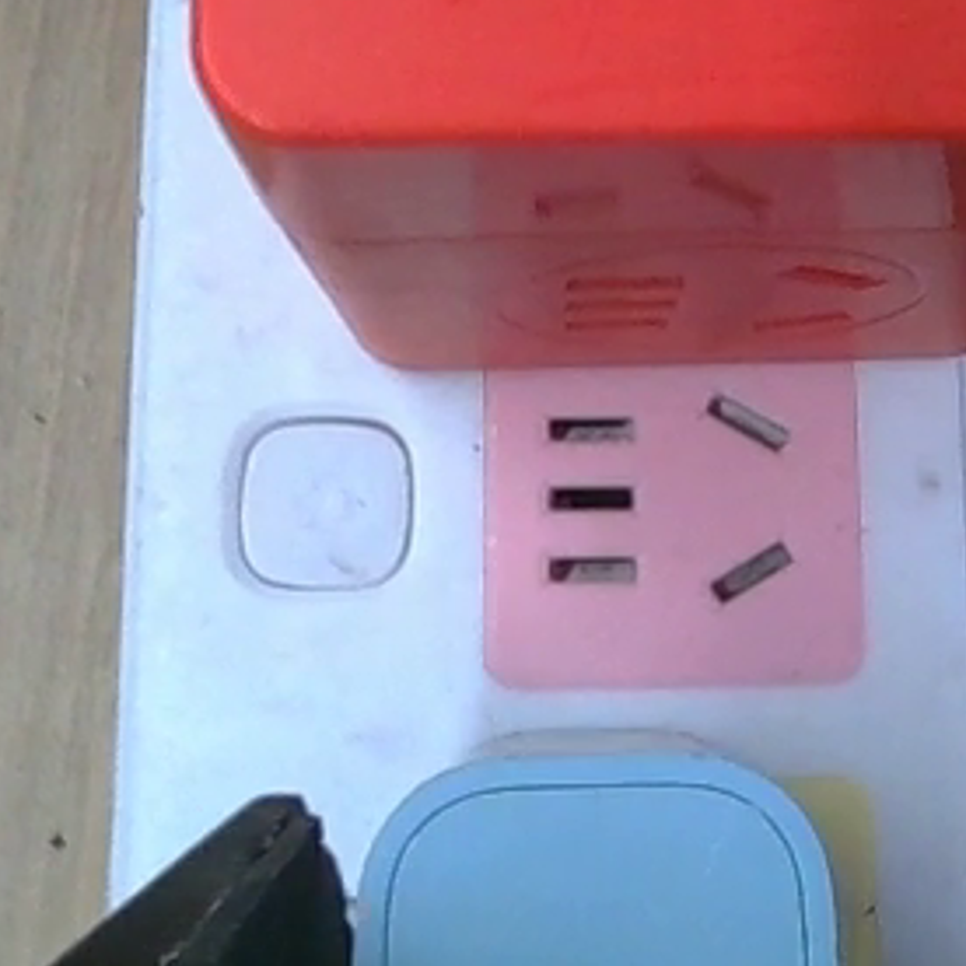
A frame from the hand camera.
Q: Suppose the socket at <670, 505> gets nudged to the right in the picture; would it end up more centred?
A: No
Q: When passing the socket over to the white button at <320, 481>, does the object travel leftward in the photo?
A: Yes
Q: Within the frame, could more equal-width items be lined up side by side to the right of the white button at <320, 481> than to its left?
A: Yes
